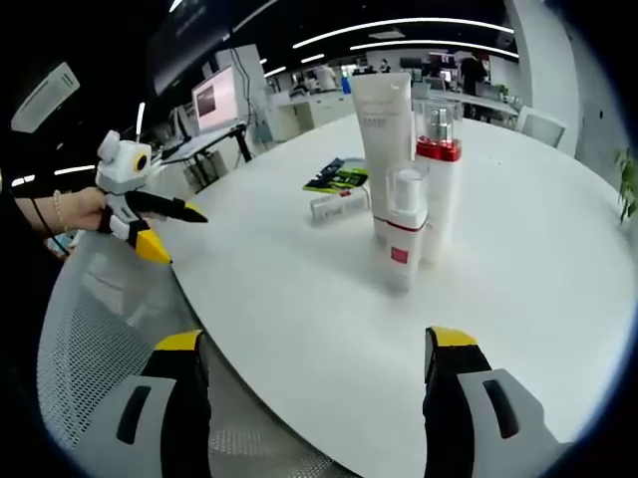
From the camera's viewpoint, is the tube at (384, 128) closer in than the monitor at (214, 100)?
yes
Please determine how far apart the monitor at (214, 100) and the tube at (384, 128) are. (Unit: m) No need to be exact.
0.81 meters
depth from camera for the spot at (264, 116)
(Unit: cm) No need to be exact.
338 centimeters
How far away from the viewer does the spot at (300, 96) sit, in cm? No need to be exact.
344 centimeters
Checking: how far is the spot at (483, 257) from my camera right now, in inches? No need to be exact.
8 inches
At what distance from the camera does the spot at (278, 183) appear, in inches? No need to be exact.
18 inches
